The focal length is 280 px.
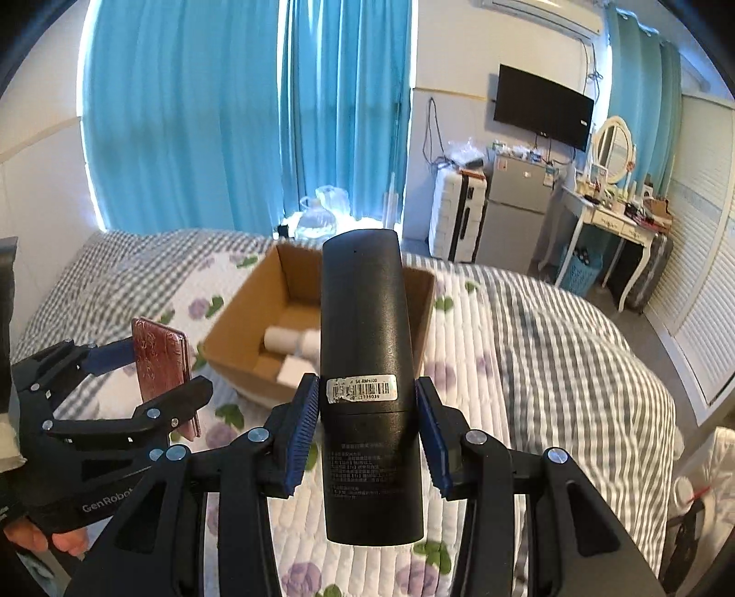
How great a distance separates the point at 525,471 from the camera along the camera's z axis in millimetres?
62

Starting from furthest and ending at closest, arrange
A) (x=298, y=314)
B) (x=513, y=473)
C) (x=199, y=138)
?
(x=199, y=138) → (x=298, y=314) → (x=513, y=473)

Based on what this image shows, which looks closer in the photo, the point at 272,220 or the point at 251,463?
the point at 251,463

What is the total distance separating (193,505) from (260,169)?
6.501ft

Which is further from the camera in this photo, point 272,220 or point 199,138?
point 272,220

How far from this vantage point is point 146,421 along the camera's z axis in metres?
0.09

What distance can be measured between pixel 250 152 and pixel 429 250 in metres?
1.41

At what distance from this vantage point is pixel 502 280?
0.48m

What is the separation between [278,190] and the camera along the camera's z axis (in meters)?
1.97

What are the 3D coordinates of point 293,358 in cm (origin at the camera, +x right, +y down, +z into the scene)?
(-8.6, 5.9, 31.8)

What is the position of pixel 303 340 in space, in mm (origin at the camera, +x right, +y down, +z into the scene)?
(-79, 41, 345)

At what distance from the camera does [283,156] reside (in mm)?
1876

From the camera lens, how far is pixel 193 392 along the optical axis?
0.413 feet

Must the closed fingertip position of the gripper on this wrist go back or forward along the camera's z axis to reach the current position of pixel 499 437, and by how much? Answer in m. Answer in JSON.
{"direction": "forward", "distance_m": 0.151}

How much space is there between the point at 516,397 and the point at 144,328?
0.39 metres

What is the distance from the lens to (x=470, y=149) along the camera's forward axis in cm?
141.0

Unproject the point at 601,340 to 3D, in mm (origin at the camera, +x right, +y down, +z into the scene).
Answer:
(375, 51, 338)

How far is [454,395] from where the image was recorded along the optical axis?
33.6 centimetres

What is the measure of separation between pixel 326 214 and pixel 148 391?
4.980ft

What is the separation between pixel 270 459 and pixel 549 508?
7.7 centimetres

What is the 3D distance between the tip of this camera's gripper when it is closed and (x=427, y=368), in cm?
25.6

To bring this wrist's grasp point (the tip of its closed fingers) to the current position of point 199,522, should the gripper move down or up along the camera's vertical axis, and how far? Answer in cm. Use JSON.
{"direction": "down", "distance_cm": 2.1}

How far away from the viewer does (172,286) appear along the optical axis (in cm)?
43.0

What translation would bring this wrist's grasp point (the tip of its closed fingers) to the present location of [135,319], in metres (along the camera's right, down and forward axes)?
(-0.150, -0.029, 0.008)

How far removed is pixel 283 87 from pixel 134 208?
1.41 m

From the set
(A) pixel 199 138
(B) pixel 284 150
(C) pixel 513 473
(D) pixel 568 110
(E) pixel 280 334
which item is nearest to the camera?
(C) pixel 513 473
